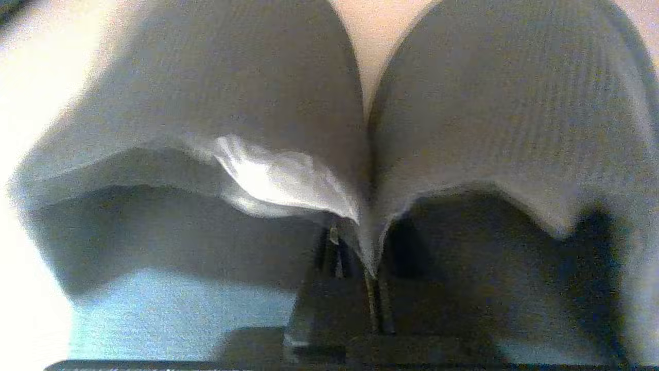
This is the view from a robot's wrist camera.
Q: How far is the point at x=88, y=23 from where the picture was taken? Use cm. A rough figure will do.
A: Maybe 17 centimetres.
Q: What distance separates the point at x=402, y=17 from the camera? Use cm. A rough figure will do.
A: 16 centimetres.
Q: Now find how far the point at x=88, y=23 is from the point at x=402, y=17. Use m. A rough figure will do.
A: roughly 0.16 metres
